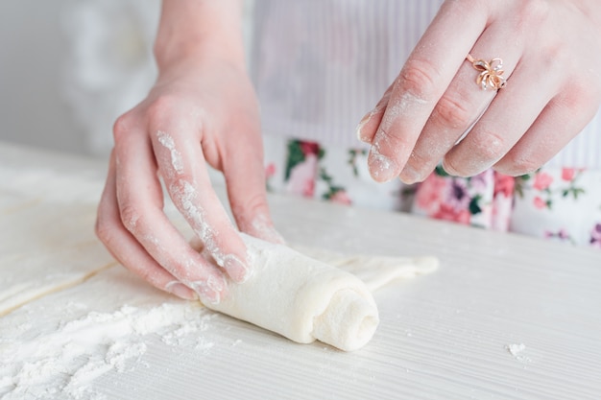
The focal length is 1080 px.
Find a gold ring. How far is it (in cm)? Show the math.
Location: (489, 73)
Endpoints: (468, 54), (504, 86)
Apparent size = √((504 − 468)² + (86 − 54)²) = 48 px
True size ≈ 2.3 cm
Distance from the camera = focal length × true size ÷ apparent size = 1080 × 2.3 ÷ 48 = 51.8 cm
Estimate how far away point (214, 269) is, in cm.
58.6
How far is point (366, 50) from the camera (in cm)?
72.2
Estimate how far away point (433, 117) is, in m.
0.521
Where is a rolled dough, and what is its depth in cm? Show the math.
Location: (313, 294)
Endpoints: (207, 303), (434, 269)
Apparent size = √((434 − 207)² + (303 − 269)²) = 230 px
True size ≈ 11.8 cm
Distance from the camera = focal length × true size ÷ apparent size = 1080 × 11.8 ÷ 230 = 55.4 cm
